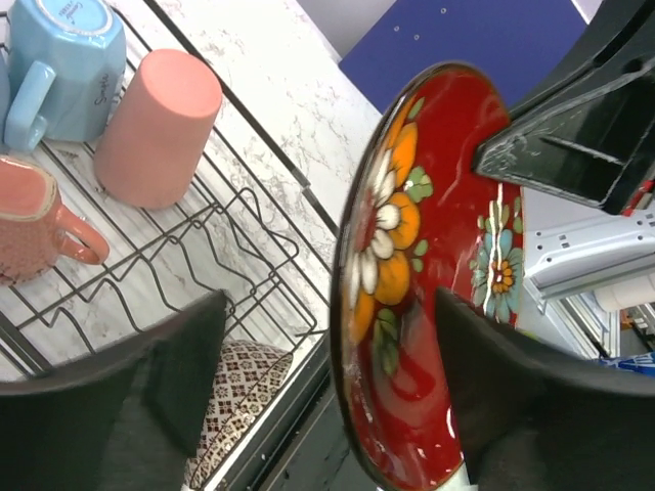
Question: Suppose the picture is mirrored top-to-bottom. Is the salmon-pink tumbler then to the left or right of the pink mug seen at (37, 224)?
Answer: right

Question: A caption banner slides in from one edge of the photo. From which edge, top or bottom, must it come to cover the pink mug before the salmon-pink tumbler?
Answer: bottom

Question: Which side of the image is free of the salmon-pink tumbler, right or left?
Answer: right

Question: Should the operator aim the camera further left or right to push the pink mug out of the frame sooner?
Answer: right

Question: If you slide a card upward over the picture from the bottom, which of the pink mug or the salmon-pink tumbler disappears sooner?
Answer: the pink mug

